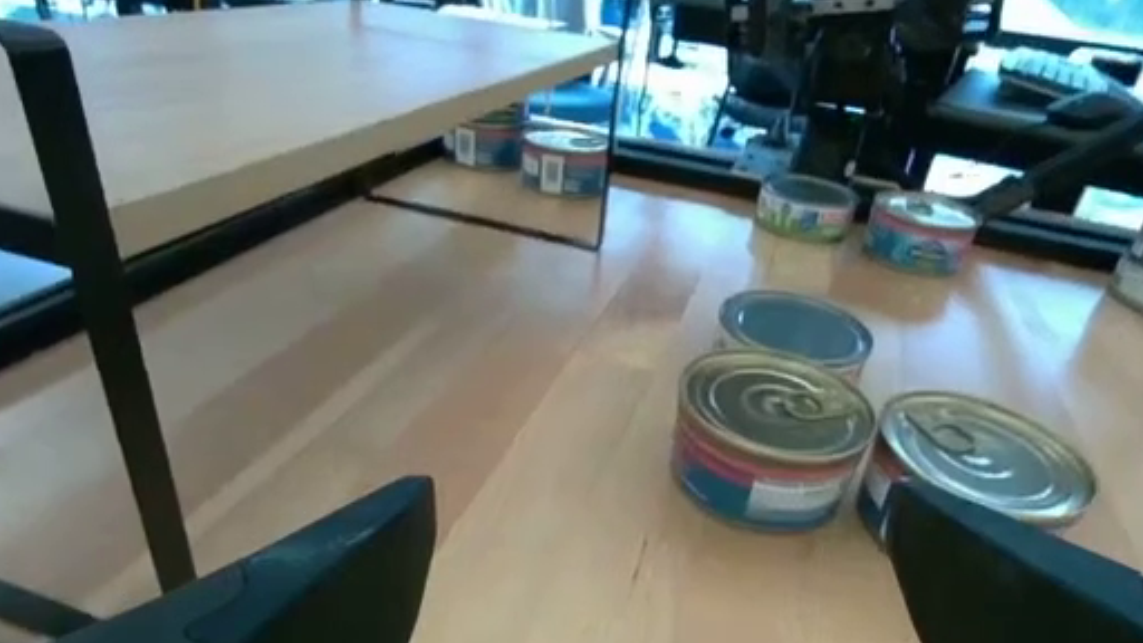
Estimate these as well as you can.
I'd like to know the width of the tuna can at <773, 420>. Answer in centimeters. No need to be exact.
7

